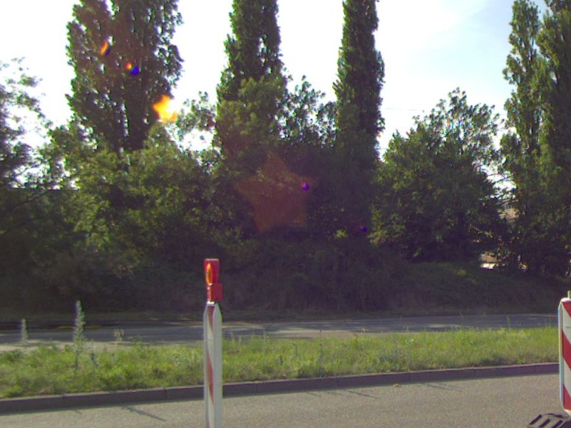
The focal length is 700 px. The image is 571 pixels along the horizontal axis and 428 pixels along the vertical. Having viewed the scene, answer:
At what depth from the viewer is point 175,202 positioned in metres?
33.6

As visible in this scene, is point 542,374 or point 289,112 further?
point 289,112

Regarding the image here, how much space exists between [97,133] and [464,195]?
91.8ft

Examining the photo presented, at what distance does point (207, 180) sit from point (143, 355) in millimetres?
21355

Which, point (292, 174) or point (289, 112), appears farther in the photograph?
point (289, 112)

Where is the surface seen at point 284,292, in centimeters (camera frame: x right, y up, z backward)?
(2, -302, -2850)

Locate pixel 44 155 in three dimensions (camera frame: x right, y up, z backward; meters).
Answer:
(-9.84, 2.26, -32.47)

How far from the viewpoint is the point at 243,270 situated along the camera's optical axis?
30236 mm

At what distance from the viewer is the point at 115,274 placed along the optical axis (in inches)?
1168

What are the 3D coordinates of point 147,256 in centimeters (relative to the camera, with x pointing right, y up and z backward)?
(-556, -174, -3096)

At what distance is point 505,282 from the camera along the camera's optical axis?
31.9 metres

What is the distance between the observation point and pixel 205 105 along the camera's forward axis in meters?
33.1

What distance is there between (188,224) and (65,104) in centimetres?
2269

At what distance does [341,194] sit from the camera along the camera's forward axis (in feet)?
105

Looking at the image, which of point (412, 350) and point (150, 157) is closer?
point (412, 350)

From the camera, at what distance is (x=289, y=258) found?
30745 millimetres

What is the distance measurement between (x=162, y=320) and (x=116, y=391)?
16812 mm

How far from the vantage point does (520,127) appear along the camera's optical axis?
55.3m

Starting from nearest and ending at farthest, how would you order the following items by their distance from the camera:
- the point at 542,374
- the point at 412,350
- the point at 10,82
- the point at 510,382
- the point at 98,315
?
the point at 510,382 → the point at 542,374 → the point at 412,350 → the point at 98,315 → the point at 10,82

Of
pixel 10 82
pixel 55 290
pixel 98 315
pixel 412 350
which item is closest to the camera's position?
pixel 412 350

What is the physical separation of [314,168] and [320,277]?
5.19m

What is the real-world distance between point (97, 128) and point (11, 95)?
23.0 m

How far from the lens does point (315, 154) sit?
102ft
